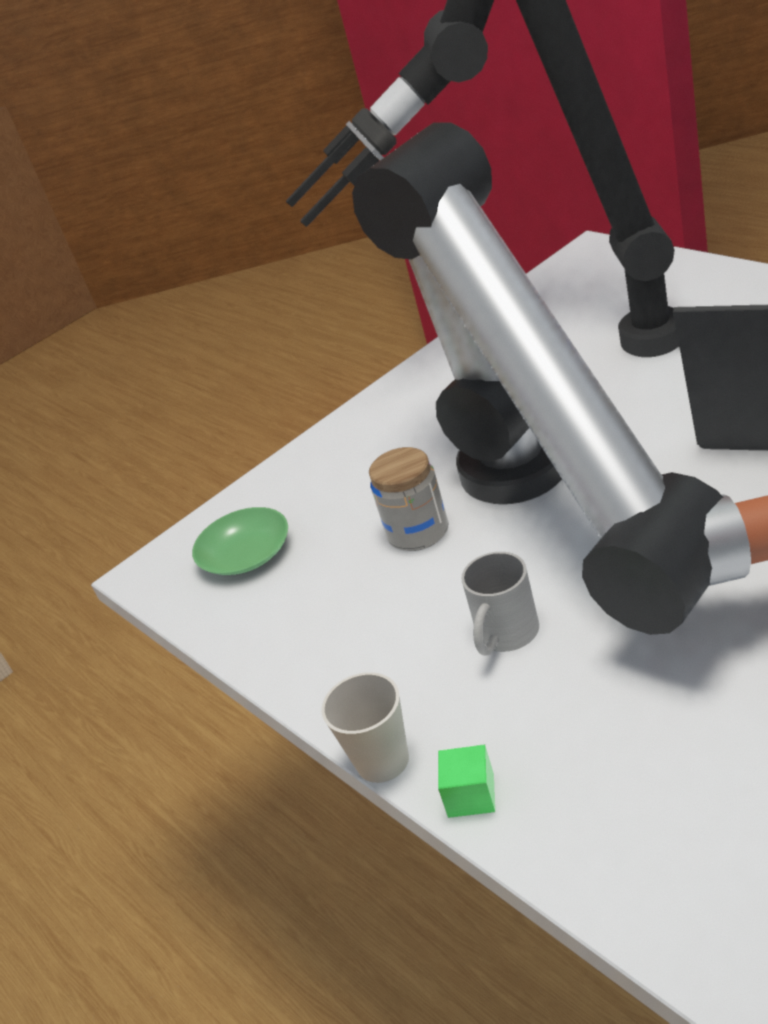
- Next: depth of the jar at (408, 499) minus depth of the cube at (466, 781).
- 0.287 m
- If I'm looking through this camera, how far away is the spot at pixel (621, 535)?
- 1.021 m
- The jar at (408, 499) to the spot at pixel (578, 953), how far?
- 0.539 m
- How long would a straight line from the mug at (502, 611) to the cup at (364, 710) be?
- 0.171 m
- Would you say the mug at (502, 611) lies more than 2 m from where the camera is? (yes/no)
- no
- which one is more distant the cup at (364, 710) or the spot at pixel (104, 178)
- the spot at pixel (104, 178)
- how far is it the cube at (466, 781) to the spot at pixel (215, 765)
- 1.188 m
